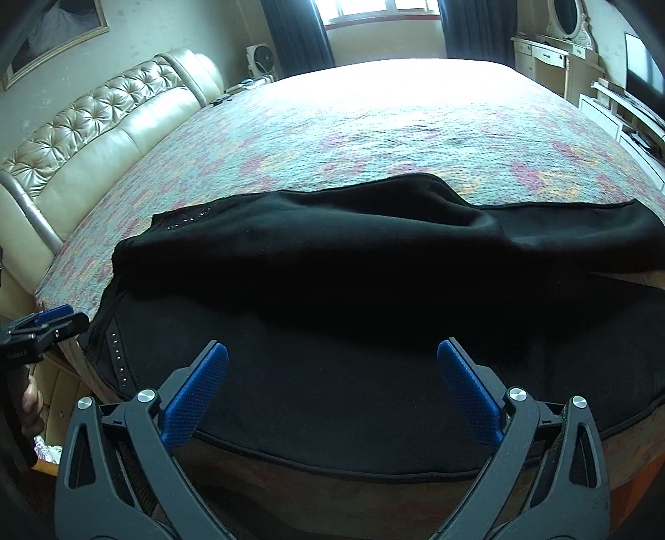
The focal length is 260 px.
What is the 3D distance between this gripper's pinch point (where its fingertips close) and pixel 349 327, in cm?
6.0

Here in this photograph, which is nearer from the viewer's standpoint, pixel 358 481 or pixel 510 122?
pixel 358 481

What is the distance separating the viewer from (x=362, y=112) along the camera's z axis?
503 mm

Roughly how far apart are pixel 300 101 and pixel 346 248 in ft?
2.45

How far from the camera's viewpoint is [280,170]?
38.9 centimetres

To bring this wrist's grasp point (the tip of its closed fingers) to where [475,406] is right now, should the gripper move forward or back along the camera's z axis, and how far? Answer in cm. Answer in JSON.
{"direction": "back", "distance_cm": 5.7}

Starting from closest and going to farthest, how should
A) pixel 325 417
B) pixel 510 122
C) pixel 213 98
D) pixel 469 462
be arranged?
1. pixel 469 462
2. pixel 325 417
3. pixel 510 122
4. pixel 213 98

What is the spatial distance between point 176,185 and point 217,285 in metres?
0.44

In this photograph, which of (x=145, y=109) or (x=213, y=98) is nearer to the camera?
(x=145, y=109)

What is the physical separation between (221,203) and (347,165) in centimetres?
19.2

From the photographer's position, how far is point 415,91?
56.3 cm

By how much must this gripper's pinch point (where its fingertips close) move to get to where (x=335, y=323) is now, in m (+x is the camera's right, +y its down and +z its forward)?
(0.000, 0.006, 0.064)

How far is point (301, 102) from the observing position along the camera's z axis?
27.30 inches

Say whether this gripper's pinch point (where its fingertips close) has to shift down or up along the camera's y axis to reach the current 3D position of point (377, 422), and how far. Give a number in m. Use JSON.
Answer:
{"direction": "down", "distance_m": 0.061}

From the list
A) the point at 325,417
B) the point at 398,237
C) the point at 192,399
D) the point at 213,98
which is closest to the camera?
the point at 192,399

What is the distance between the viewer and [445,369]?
10.2cm

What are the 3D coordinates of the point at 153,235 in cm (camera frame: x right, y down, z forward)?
(-25.0, -4.6, 29.2)

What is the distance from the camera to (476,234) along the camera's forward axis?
15.9cm

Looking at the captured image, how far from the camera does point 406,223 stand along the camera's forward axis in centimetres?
18.8

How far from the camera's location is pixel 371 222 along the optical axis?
20.0cm

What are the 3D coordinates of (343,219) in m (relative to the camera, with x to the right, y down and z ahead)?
(0.008, -0.041, 0.213)

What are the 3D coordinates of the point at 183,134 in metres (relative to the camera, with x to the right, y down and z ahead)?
(-0.743, -0.662, 0.982)

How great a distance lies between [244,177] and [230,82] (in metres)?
2.33

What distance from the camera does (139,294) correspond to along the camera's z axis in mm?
263

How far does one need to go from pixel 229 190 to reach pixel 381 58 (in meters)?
2.96

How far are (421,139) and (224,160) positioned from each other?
424 millimetres
